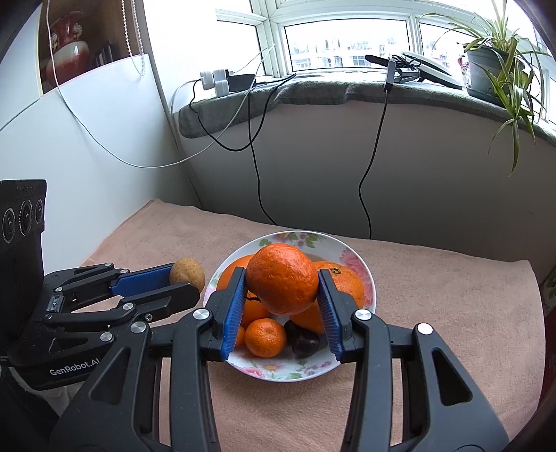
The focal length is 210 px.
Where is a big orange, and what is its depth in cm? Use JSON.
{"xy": [280, 275], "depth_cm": 9.8}
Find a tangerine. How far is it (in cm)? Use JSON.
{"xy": [265, 338], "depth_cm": 15.7}
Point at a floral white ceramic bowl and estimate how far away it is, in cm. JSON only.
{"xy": [321, 247], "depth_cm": 24.9}
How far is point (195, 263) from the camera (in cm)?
13.9
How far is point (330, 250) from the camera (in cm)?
24.2
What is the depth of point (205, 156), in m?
0.506
